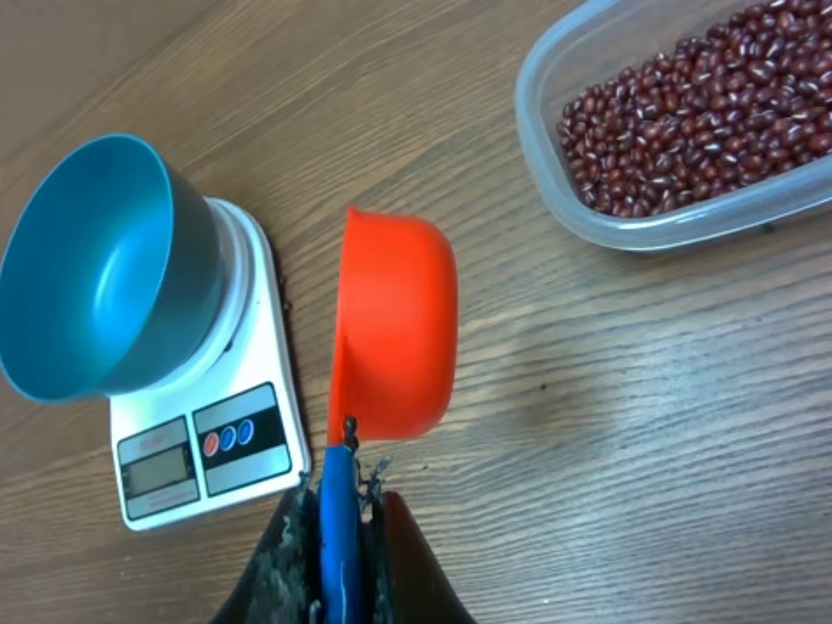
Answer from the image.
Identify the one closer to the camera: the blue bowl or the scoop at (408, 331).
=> the scoop
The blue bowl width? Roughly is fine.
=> 16 centimeters
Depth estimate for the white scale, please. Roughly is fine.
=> 36 centimeters
